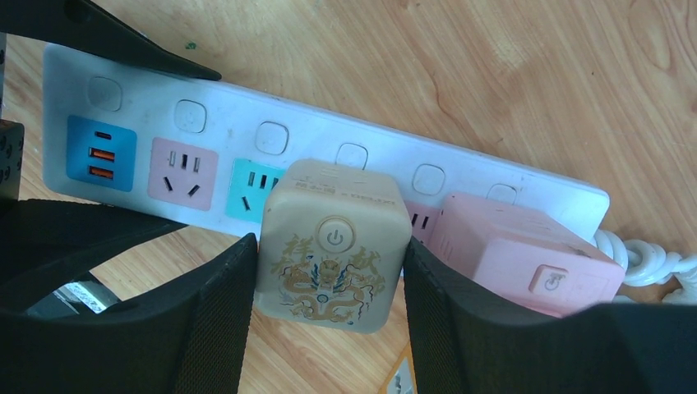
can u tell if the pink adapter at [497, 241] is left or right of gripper Right.
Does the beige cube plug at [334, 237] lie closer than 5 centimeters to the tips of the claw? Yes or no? Yes.
